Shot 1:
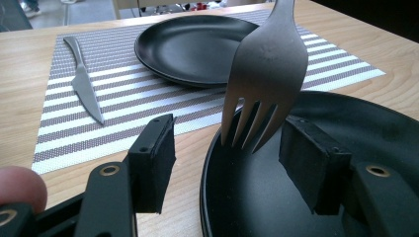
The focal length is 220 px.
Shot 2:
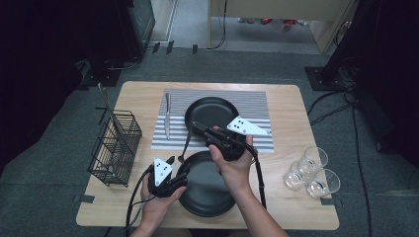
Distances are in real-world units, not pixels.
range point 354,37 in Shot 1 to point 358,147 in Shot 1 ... 32.1 cm
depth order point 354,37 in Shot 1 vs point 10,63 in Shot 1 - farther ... point 354,37 in Shot 1
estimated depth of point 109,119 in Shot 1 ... 22.8 cm
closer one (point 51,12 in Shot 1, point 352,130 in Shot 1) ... point 352,130 in Shot 1
